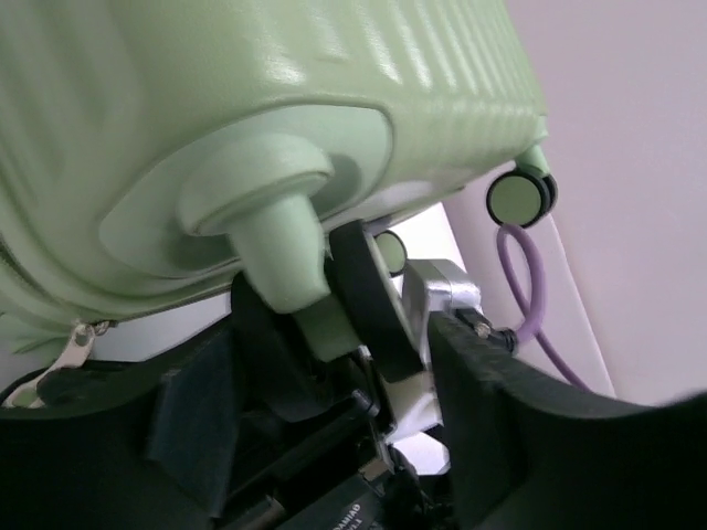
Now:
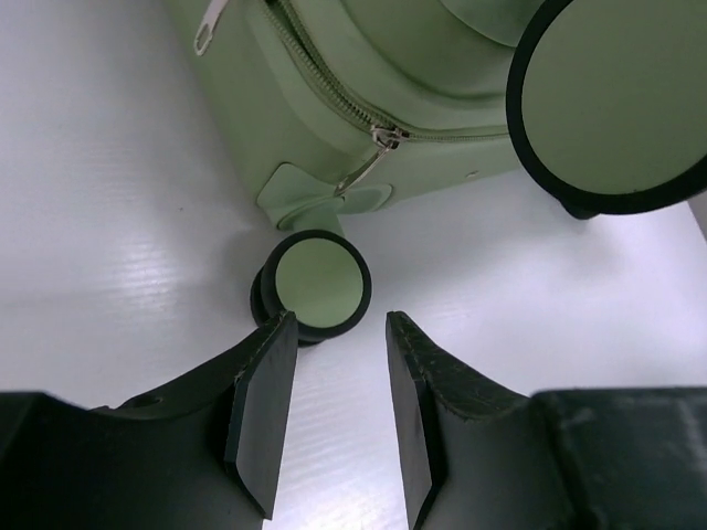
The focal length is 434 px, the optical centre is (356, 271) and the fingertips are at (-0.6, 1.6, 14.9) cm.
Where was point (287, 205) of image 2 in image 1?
[19, 340]
